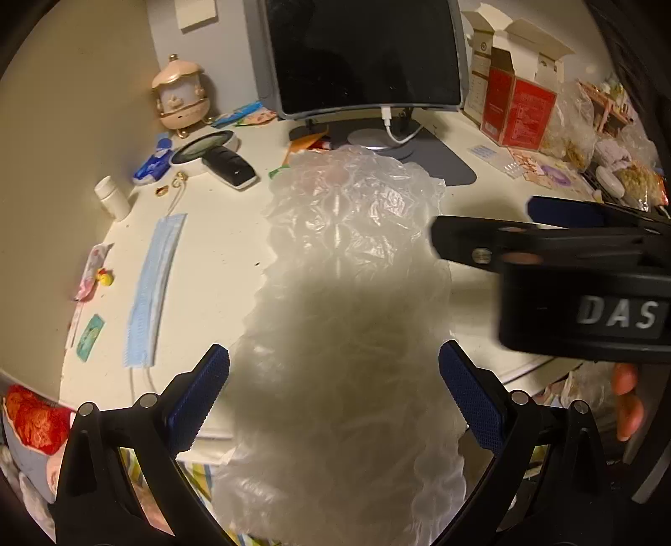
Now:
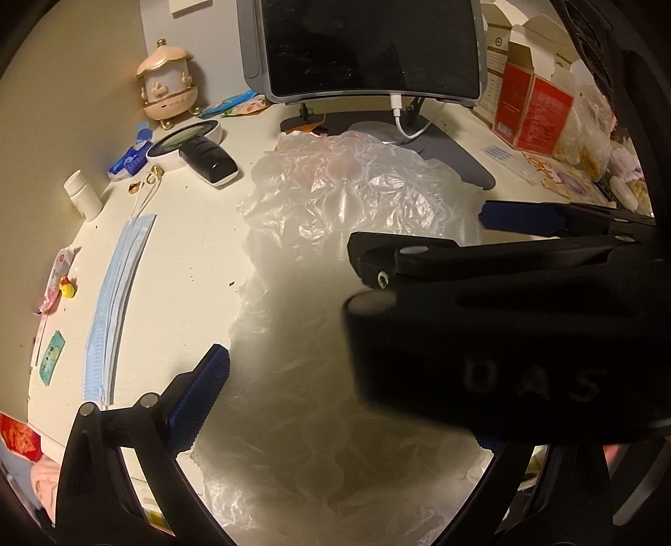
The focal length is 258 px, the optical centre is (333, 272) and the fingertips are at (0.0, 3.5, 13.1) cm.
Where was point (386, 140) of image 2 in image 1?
[379, 146]
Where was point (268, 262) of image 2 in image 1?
[285, 250]
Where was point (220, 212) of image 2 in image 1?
[244, 210]
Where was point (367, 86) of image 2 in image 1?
[361, 102]
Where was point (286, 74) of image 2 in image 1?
[293, 96]
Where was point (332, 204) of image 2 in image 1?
[329, 203]
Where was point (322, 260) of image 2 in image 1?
[324, 246]
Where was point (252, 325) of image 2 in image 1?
[276, 305]
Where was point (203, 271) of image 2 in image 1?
[234, 255]
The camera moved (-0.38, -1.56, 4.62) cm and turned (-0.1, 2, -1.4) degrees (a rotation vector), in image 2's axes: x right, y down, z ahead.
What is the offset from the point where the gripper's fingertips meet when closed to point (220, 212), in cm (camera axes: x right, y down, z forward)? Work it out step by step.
Same point in image 1: (244, 210)
Lens distortion: too large to triangulate
Depth by eye ≈ 19.3 cm
Right of the camera ≈ -9.2 cm
Down from the camera ≈ -4.9 cm
From the fingertips = (right, down, depth) − fingertips = (-9.2, -4.9, 19.3) − (0.0, 3.5, 13.1) = (-9.2, -8.4, 6.2) cm
If I closed now, would that point be between the fingertips? no
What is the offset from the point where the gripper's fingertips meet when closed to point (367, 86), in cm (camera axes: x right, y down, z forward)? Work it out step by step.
Same point in image 1: (361, 102)
Lens distortion: too large to triangulate
Depth by eye ≈ 17.6 cm
Right of the camera ≈ 2.9 cm
Down from the camera ≈ -15.7 cm
From the fingertips = (right, down, depth) − fingertips = (2.9, -15.7, 17.6) − (0.0, 3.5, 13.1) = (2.9, -19.2, 4.5) cm
If I closed now, would that point be between the fingertips? no
